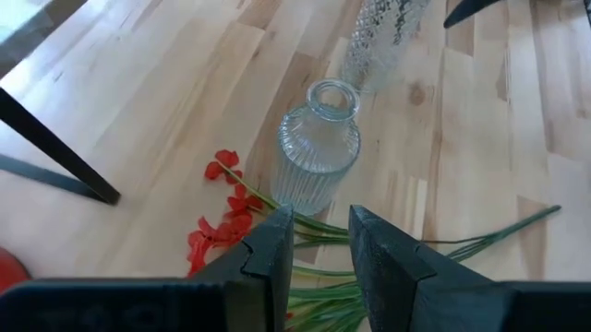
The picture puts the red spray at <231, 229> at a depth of 10 inches.
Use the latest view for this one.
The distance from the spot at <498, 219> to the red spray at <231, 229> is 10 inches.
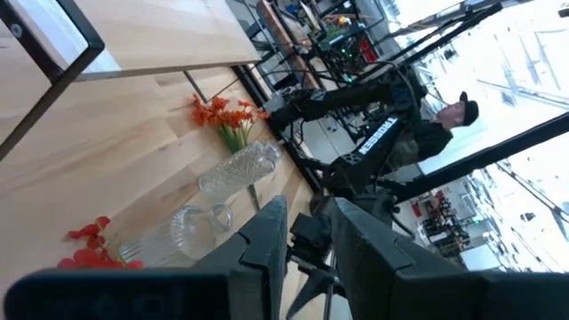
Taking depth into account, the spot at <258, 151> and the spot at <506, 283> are 16 inches apart.
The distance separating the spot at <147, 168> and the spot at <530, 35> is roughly 182 inches.
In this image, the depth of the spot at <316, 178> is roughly 34 inches.
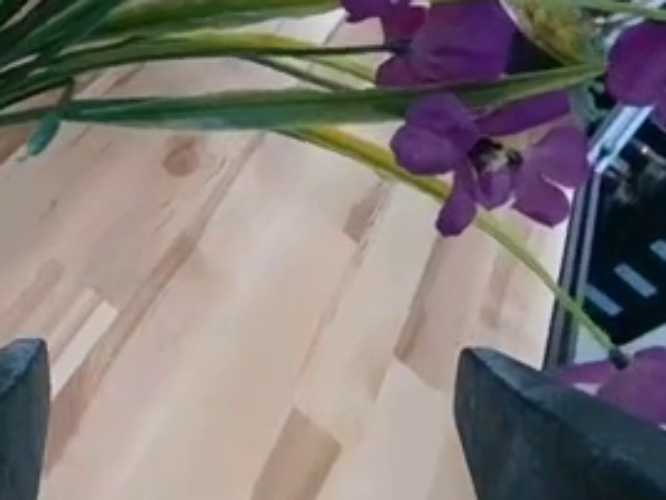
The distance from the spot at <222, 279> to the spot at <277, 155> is 4 inches.
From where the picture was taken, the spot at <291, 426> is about 15 inches away.
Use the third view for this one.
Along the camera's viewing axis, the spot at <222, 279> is 16 inches out.
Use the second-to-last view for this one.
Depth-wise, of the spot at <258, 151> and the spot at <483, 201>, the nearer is the spot at <258, 151>.
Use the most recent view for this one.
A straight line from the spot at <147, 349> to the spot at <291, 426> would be 3 inches long.
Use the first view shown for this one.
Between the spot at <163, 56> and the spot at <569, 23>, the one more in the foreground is the spot at <163, 56>.
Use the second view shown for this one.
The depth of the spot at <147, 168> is 15 inches.
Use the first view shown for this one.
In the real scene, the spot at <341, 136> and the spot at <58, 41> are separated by 13 inches, point to point.
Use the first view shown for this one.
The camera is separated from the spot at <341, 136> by 7 inches.
